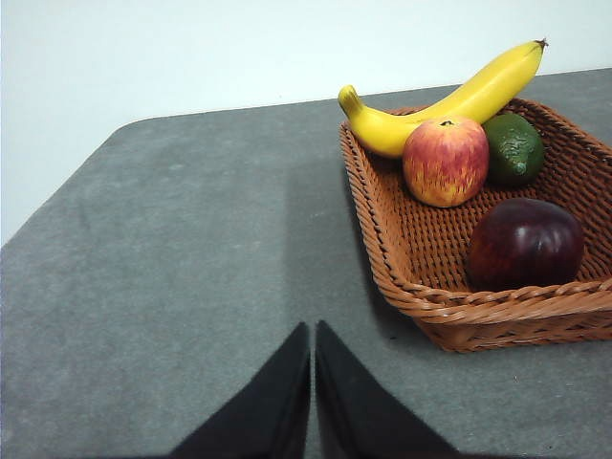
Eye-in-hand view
which nearer pixel (478, 162) or pixel (306, 53) - pixel (478, 162)
pixel (415, 216) or pixel (131, 111) in front - pixel (415, 216)
deeper object, pixel (72, 210) vs pixel (488, 108) - pixel (72, 210)
depth of pixel (97, 237) - 15.9 in
